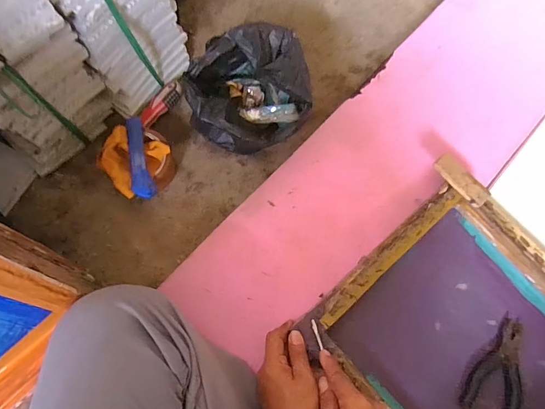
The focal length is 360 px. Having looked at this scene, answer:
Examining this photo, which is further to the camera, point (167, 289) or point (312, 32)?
point (312, 32)

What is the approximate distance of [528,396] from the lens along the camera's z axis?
516mm

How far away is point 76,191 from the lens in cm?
55.9

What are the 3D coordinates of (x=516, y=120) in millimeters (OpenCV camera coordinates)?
(416, -142, 632)

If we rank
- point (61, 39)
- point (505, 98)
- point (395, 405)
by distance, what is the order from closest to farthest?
point (61, 39) < point (395, 405) < point (505, 98)

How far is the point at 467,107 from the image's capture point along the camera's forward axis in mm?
639

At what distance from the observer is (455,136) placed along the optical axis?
0.622 m

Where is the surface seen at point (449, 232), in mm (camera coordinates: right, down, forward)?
(275, 44, 570)

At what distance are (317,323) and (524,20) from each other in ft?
2.211

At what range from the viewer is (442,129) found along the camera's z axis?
62.4cm

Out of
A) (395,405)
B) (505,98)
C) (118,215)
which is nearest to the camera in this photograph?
(395,405)

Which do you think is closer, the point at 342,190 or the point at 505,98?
the point at 342,190

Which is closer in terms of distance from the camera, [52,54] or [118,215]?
[52,54]

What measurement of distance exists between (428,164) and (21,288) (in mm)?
579

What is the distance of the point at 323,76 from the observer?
64.7 centimetres

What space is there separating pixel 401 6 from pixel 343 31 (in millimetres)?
123

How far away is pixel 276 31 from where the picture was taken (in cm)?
48.7

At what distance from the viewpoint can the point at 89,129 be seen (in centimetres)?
56.5

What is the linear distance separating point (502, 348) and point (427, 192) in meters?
0.244

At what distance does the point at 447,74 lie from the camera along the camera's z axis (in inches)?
25.63

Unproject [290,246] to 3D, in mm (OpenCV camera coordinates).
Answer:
(27, 65, 551)

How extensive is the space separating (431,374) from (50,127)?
641 millimetres

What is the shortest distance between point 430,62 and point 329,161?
26.9cm
